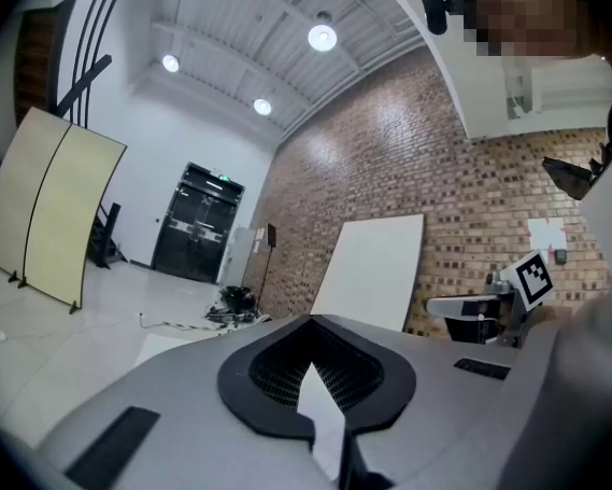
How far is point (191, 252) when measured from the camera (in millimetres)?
4264

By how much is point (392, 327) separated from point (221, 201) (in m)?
5.319

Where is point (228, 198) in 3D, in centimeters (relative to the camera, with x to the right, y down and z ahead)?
(-250.4, -147.3, 483.2)

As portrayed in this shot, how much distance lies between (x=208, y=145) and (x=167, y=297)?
4518mm

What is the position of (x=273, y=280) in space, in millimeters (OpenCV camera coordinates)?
(-593, 658, 2943)

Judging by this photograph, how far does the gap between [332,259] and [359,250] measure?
32.5 centimetres

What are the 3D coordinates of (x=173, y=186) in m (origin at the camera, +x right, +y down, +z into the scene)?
(-3.822, -1.623, 3.762)

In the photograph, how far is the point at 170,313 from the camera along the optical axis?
6.231 ft

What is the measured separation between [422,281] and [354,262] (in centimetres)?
62.1

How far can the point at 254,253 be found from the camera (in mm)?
4106

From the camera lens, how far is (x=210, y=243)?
15.040 feet

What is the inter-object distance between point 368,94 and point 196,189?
5058 millimetres

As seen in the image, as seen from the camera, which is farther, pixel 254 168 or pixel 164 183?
pixel 254 168

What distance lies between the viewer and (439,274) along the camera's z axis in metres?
1.033

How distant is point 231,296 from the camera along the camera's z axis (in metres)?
3.113

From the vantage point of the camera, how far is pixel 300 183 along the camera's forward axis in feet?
10.539

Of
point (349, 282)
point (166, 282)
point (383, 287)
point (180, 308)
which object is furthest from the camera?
point (166, 282)

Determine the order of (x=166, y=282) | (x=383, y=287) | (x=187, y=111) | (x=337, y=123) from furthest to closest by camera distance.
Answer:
1. (x=187, y=111)
2. (x=166, y=282)
3. (x=337, y=123)
4. (x=383, y=287)

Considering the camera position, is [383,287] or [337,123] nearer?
[383,287]

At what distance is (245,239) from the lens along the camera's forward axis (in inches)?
169.94

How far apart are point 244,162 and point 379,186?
194.42 inches

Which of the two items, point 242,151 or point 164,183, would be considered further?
point 242,151

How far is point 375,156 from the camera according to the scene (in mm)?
1824
